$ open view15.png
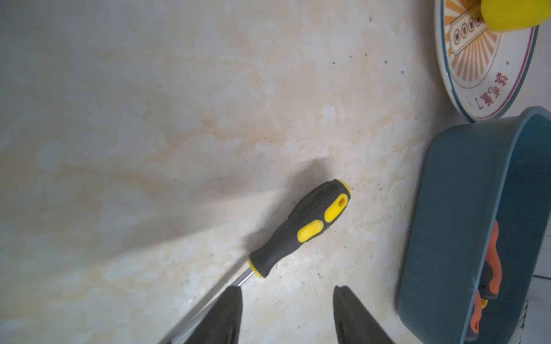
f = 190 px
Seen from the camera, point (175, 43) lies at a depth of 9.5 centimeters.
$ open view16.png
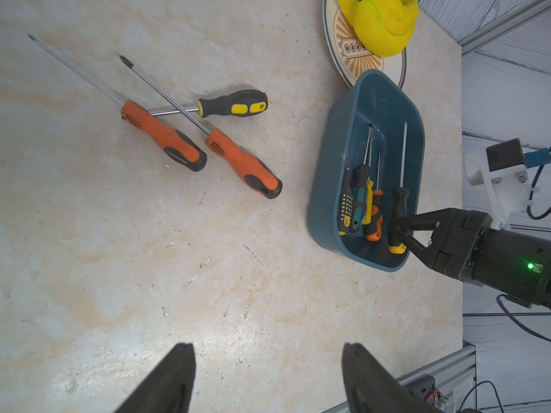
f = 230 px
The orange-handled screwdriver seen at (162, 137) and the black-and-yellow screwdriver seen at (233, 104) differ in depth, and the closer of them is the orange-handled screwdriver.
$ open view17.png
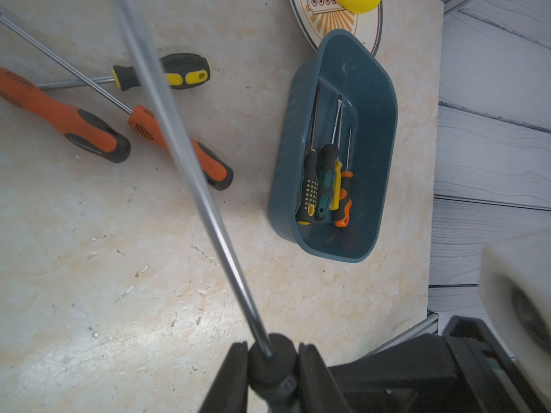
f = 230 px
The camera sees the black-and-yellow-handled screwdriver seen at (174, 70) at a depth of 20.4 centimeters.
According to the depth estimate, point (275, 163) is 29.2 centimeters from the camera.
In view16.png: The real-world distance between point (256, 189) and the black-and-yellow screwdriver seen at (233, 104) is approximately 9.2 centimeters.
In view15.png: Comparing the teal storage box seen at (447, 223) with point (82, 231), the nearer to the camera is point (82, 231).
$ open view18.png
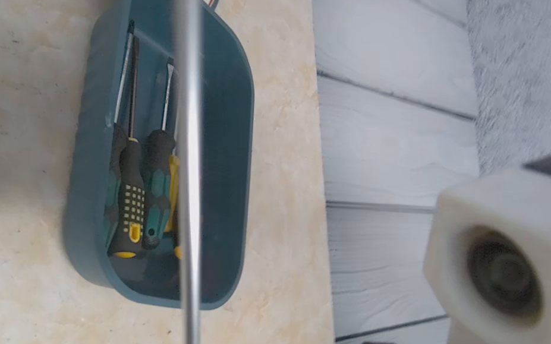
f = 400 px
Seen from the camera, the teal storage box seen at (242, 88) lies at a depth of 40.9 centimeters.
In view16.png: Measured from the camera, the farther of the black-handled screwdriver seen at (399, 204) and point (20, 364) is the black-handled screwdriver seen at (399, 204).
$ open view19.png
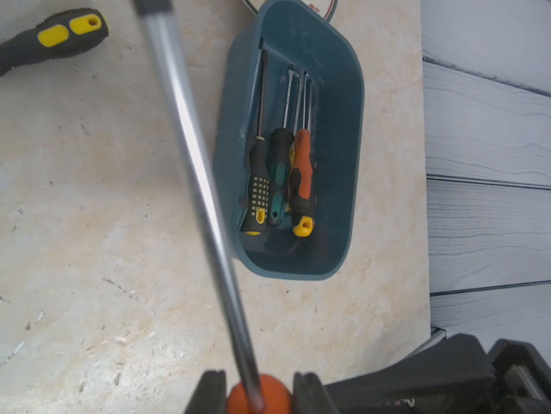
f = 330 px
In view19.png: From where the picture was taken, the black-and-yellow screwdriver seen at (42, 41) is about 20.0 centimeters away.
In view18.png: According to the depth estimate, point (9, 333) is 22.7 centimeters from the camera.
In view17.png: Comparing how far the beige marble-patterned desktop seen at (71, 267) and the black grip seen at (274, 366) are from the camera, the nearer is the black grip.
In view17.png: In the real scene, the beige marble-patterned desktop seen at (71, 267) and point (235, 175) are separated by 16.9 centimeters, point to point.
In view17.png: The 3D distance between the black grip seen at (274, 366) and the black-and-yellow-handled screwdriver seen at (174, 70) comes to 22.5 centimeters.
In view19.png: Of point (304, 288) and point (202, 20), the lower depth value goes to point (202, 20).
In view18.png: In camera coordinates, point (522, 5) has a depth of 67.4 centimeters.
